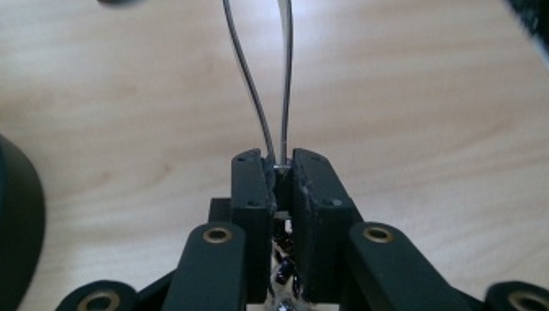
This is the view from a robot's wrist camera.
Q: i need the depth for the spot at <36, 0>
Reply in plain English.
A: Its depth is about 0.246 m.
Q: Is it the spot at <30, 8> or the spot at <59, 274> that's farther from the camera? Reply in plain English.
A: The spot at <30, 8> is the farther one.
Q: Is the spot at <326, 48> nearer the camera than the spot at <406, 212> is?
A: no
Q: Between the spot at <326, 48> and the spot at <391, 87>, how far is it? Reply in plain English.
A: It comes to 0.045 m.
